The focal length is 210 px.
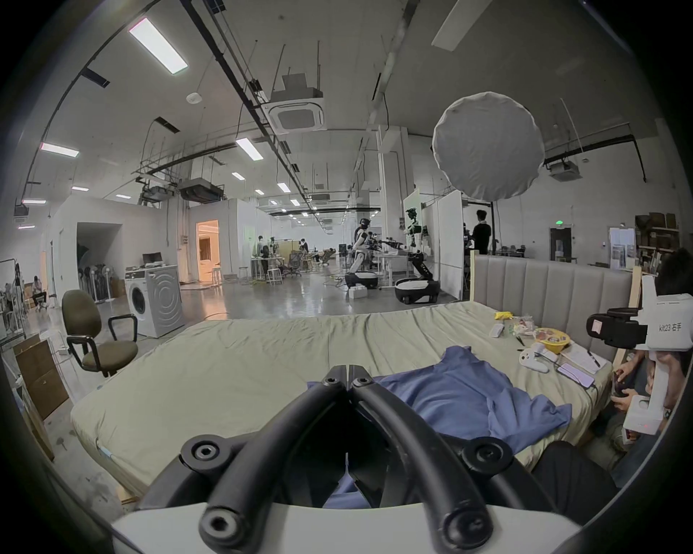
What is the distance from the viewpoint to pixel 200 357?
27.19 inches

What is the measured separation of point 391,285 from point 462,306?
3141 millimetres

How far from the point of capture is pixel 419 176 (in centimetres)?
619.8

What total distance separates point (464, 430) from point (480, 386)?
179mm

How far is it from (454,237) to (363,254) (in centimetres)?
195.4

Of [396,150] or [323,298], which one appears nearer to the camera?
[323,298]

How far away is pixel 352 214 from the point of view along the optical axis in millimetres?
7435

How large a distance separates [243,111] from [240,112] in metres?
0.08

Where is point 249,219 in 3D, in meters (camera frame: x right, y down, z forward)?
(-3.632, -2.189, 6.943)

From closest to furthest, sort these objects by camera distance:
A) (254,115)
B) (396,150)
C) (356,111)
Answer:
(254,115), (356,111), (396,150)

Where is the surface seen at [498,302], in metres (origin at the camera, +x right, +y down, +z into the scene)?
(0.964, 0.156, 1.076)

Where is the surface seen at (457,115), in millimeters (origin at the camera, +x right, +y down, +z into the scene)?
(709, -1039, 913)

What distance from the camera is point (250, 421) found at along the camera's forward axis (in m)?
0.40

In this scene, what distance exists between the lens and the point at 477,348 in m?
0.71

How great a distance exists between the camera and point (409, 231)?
3.06m

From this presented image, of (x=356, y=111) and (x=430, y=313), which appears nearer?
(x=430, y=313)

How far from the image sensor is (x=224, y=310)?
10.576 ft

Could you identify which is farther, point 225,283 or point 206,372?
point 225,283

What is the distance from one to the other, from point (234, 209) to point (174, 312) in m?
5.46

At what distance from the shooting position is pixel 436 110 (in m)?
4.21

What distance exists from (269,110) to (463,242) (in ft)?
12.18

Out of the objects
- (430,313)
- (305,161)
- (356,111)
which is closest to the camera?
(430,313)

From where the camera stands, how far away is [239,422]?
39.3 centimetres
